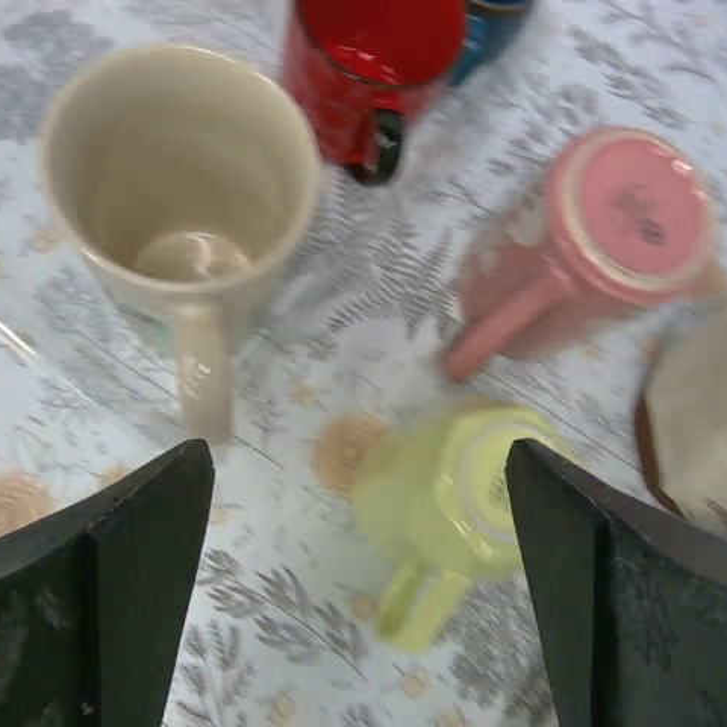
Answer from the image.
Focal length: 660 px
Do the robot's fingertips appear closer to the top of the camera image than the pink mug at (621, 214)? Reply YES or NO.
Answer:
NO.
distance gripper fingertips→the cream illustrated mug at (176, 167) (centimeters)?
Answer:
18.8
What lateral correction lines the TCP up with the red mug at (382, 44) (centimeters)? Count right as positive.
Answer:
1.2
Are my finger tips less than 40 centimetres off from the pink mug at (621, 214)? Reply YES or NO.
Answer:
YES.
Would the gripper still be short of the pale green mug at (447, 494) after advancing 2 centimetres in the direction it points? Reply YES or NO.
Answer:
YES.
